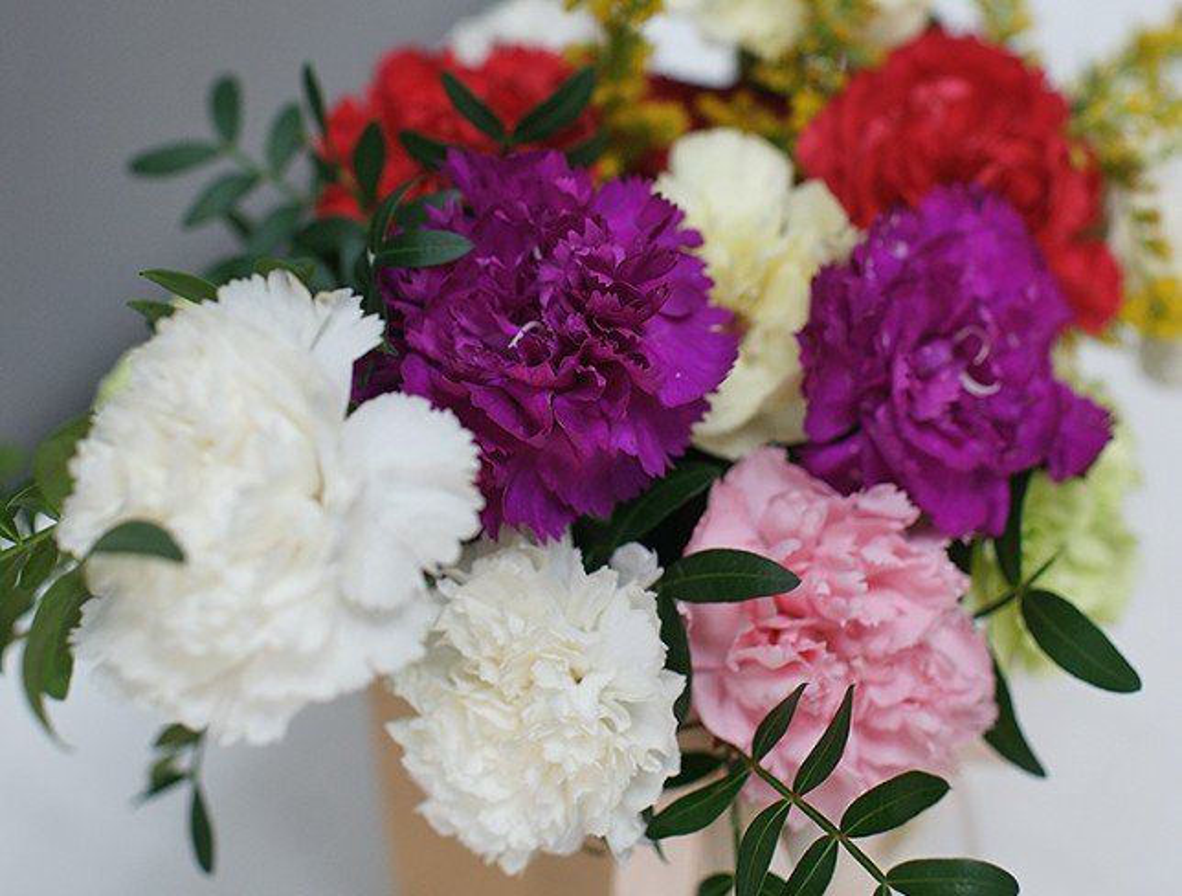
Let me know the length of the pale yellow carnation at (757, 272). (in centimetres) Estimated 6.3 centimeters.
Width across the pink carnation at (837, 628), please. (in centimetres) 6.5 centimeters
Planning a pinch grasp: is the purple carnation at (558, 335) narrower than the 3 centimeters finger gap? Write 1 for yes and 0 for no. 0
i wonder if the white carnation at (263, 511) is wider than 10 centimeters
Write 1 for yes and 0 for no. 0
